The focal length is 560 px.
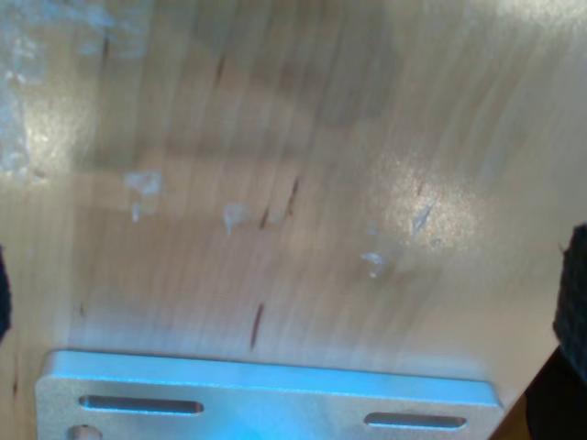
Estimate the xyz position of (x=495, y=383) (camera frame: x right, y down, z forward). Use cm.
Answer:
(5.8, 4.9, 16.7)

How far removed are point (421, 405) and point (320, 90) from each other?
94 mm

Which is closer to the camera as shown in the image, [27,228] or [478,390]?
[27,228]

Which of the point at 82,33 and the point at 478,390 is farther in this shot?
the point at 478,390

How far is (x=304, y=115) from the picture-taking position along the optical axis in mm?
112

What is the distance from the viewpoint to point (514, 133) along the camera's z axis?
0.119 metres

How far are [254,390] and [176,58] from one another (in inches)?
3.40

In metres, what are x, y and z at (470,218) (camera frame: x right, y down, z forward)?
(0.040, 0.000, 0.131)

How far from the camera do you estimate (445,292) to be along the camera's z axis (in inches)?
5.67

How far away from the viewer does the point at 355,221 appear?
0.128 m

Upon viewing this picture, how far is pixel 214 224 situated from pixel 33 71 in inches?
1.82

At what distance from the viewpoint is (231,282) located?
0.135m

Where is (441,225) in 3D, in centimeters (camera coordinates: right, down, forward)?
(3.3, 0.2, 13.1)

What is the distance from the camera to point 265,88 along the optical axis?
0.108m

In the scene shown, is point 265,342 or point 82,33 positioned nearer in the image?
point 82,33

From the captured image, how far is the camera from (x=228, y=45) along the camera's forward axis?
0.337 ft

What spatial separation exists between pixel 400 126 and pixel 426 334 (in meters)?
0.063

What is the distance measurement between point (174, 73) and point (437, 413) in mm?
116

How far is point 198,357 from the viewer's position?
0.147m

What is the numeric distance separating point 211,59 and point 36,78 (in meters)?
0.032

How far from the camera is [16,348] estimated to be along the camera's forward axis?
0.139 meters
